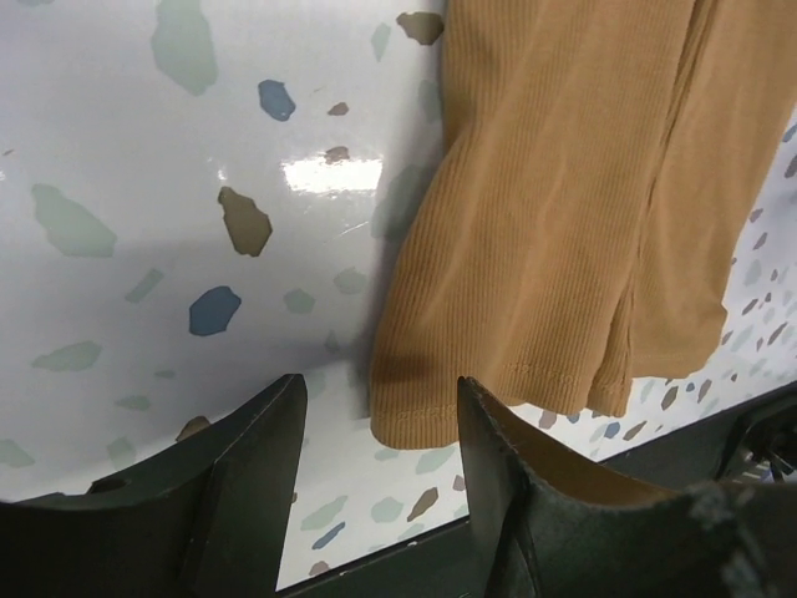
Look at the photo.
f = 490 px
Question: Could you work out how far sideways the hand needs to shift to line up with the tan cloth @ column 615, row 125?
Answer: The off-center distance of the tan cloth @ column 615, row 125 from the gripper centerline is 7.6 centimetres to the right.

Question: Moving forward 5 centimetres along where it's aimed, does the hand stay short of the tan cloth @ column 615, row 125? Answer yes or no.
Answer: yes

